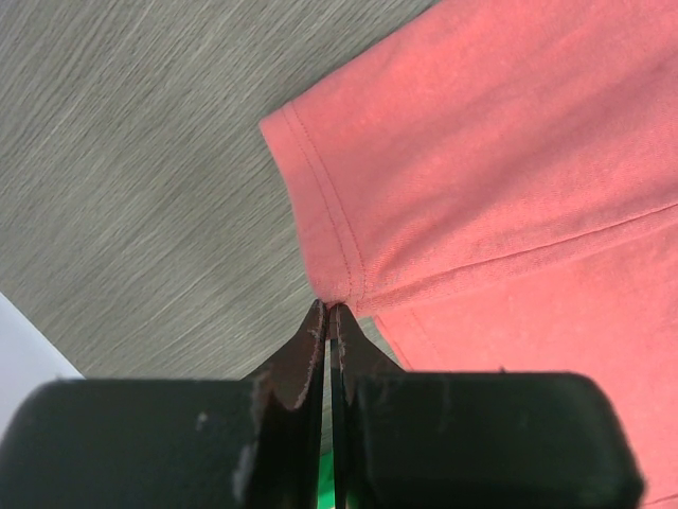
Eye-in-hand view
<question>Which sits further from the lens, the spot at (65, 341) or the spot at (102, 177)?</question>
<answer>spot at (65, 341)</answer>
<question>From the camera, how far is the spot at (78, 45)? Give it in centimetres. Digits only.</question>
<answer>25.0</answer>
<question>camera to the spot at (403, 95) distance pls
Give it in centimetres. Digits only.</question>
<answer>21.7</answer>
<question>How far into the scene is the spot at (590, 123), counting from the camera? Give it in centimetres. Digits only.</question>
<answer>20.3</answer>
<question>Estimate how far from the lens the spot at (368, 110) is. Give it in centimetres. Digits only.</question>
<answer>22.2</answer>
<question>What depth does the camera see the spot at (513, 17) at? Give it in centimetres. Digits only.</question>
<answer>20.0</answer>
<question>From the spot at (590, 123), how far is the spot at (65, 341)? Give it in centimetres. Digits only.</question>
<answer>39.8</answer>
